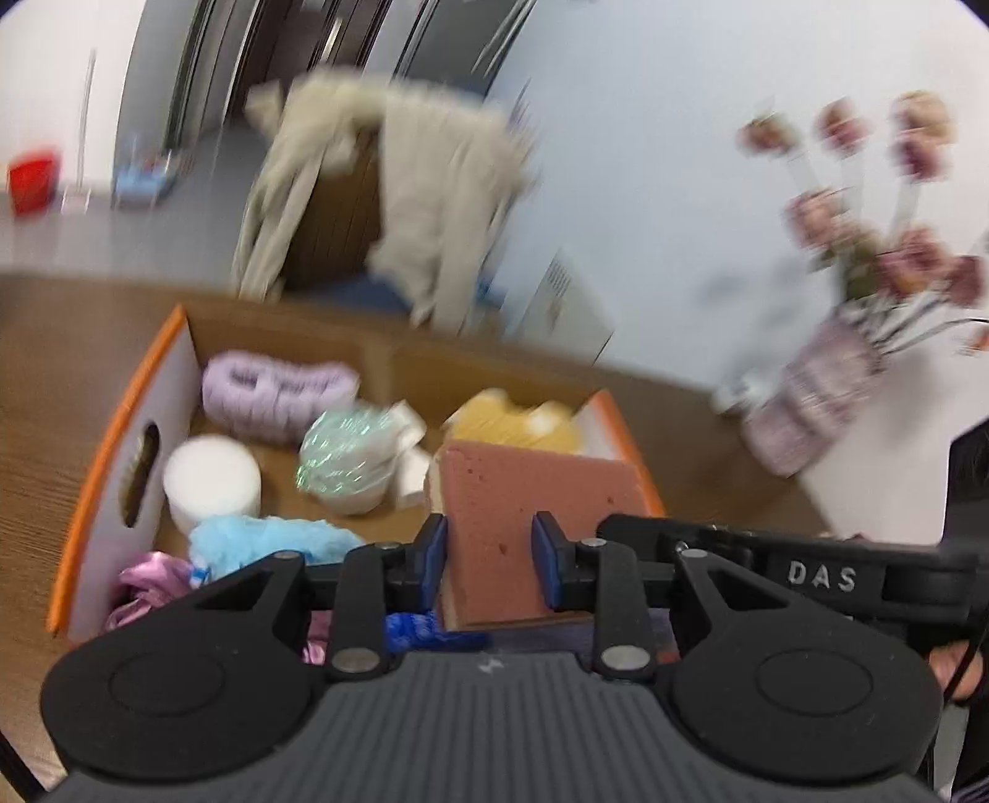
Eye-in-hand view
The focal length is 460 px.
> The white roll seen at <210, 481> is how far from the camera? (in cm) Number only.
21.9
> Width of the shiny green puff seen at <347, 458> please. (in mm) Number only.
59
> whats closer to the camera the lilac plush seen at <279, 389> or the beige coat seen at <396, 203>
lilac plush
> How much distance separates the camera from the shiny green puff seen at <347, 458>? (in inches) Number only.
10.1
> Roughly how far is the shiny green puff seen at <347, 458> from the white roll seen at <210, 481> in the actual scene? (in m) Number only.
0.082
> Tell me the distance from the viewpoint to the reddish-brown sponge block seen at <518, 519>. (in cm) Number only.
15.9
